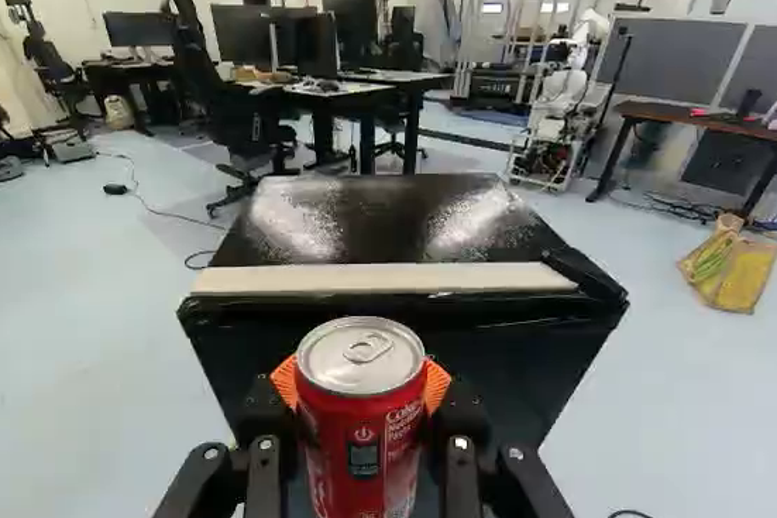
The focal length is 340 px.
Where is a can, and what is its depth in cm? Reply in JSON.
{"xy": [358, 364], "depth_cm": 14.4}
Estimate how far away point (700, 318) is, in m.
1.565
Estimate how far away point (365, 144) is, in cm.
225.3
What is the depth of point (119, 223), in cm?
235.3
